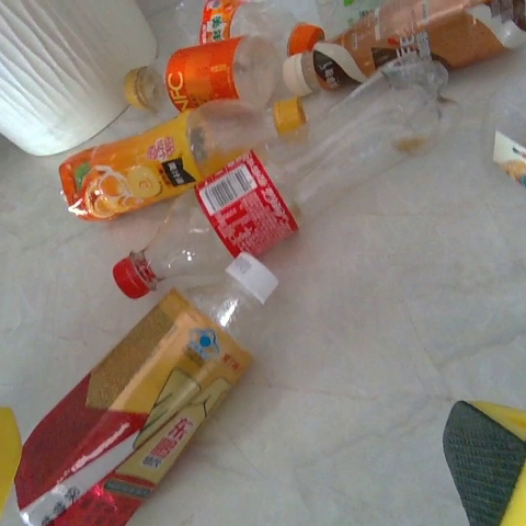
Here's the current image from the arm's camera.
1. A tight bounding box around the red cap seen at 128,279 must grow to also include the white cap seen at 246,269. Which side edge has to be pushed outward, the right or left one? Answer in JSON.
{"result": "right"}
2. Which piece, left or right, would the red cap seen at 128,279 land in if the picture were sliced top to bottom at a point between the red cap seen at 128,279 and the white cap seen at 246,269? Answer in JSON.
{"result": "left"}
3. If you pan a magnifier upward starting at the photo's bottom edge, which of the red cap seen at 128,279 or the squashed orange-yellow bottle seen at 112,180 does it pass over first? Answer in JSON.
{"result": "the red cap"}
